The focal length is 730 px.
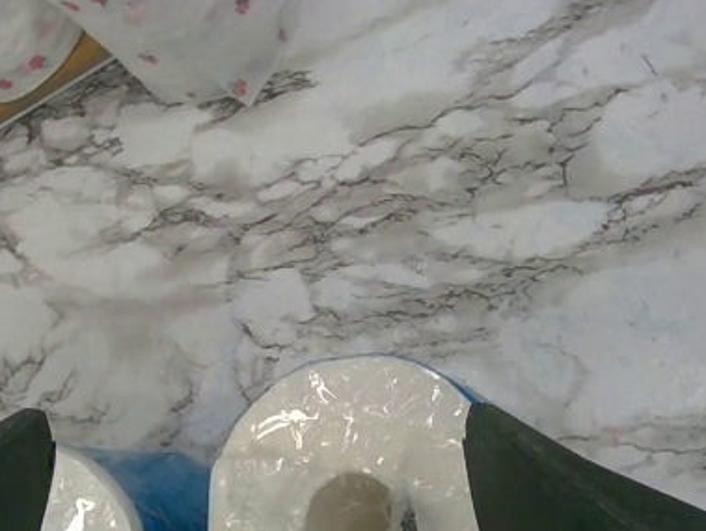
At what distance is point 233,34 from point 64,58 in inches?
5.31

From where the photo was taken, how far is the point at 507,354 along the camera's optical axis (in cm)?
32.7

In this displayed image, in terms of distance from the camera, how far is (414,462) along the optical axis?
0.221 metres

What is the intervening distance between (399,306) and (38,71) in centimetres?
26.8

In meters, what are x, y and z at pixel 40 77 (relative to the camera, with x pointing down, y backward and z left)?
(-0.115, -0.441, 0.192)

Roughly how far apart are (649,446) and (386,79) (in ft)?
0.702

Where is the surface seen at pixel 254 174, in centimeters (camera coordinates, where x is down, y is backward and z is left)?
(-4.8, -39.5, 5.3)

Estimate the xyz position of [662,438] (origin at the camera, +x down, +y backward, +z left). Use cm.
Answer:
(7.0, -29.8, -12.3)

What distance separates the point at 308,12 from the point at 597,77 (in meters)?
0.158

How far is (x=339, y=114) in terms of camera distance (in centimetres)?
38.8

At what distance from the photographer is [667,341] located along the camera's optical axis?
1.012 ft

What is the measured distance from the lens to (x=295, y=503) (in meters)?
0.230

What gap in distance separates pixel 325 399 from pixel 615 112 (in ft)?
0.650

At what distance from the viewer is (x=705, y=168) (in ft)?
1.063

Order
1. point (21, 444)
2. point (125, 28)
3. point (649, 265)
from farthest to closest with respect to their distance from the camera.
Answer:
point (125, 28) → point (649, 265) → point (21, 444)

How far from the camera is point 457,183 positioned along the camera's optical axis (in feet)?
1.171

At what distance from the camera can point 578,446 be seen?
1.007 ft

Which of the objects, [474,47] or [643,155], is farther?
[474,47]

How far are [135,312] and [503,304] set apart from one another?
19.7 cm

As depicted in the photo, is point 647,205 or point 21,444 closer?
point 21,444

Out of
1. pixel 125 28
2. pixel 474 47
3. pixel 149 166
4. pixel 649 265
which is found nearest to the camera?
pixel 649 265

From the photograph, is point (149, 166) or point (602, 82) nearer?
point (602, 82)

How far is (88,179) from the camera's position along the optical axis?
1.418ft
